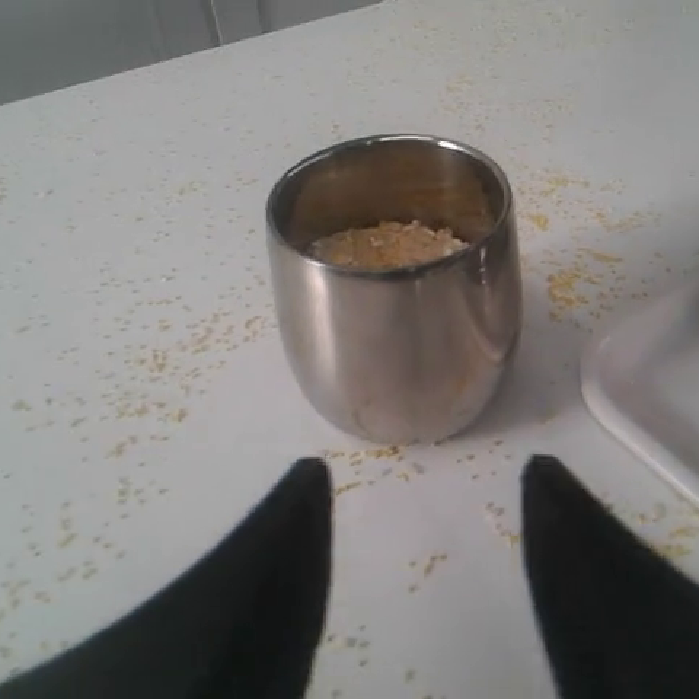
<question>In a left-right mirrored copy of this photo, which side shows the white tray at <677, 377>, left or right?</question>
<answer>Left.</answer>
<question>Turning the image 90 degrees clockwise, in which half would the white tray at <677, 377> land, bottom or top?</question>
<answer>Bottom.</answer>
